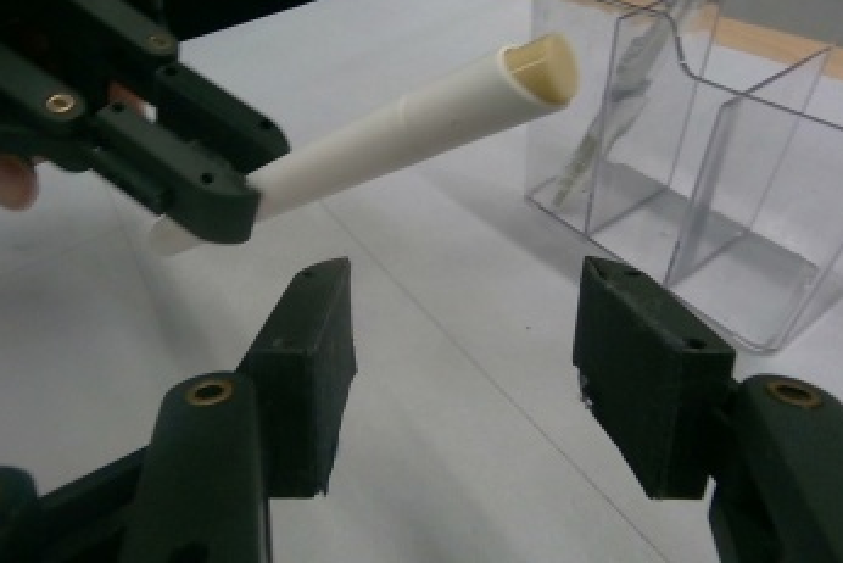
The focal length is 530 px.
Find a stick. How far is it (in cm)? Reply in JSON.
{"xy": [415, 125], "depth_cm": 10.4}
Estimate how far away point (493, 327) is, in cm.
20.6
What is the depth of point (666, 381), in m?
0.07
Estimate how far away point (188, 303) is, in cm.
23.3
